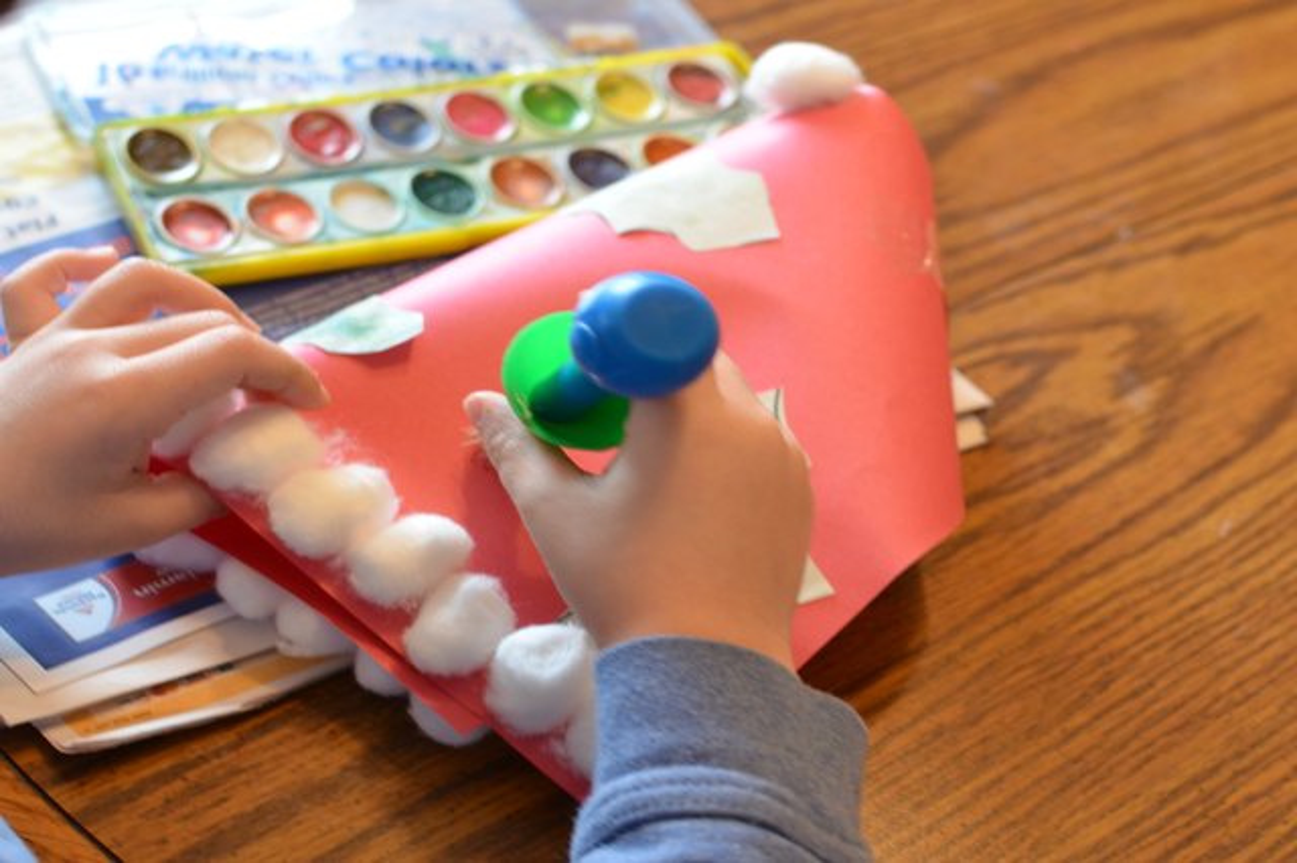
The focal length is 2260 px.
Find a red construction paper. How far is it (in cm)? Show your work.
Position in the image: (775, 331)
Edges: (221, 543), (939, 276)
Span in the image = √((939 - 221)² + (543 - 276)²) = 766 px
Physical span ≈ 23.9 cm
Distance from the camera = focal length · physical span / span in the image = 2260 · 23.9 / 766 = 70.5 cm
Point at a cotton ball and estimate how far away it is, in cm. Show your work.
Position in the image: (256, 450)
Edges: (189, 466), (317, 436)
Span in the image = √((317 - 189)² + (466 - 436)²) = 131 px
Physical span ≈ 3.6 cm
Distance from the camera = focal length · physical span / span in the image = 2260 · 3.6 / 131 = 62.1 cm
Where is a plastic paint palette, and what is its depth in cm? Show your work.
Position in the image: (406, 165)
Edges: (126, 213), (740, 98)
Span in the image = √((740 - 126)² + (213 - 98)²) = 625 px
Physical span ≈ 21.7 cm
Distance from the camera = focal length · physical span / span in the image = 2260 · 21.7 / 625 = 78.5 cm
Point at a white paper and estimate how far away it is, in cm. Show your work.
Position in the image: (694, 209)
Edges: (568, 207), (773, 209)
Span in the image = √((773 - 568)² + (209 - 207)²) = 205 px
Physical span ≈ 6.7 cm
Distance from the camera = focal length · physical span / span in the image = 2260 · 6.7 / 205 = 73.9 cm
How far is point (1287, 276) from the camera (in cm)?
81.4
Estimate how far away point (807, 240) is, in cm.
73.7
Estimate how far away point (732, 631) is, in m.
0.59
